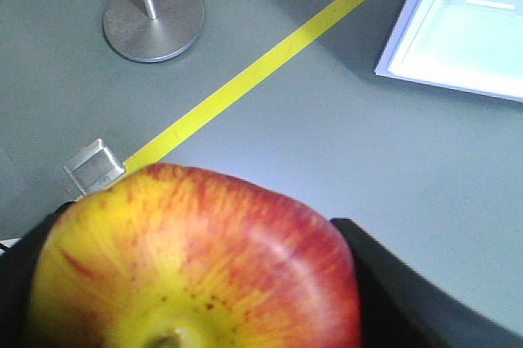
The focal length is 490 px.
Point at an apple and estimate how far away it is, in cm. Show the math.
Location: (183, 275)
Edge pixels: (34, 274), (354, 274)
Span in pixels = 354 - 34 = 320 px
Real span: about 6.0 cm
Distance from the camera = focal length * real span / span in pixels = 490 * 6.0 / 320 = 9.2 cm
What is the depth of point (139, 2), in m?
1.398
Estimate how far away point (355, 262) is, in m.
0.098
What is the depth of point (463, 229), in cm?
108.7
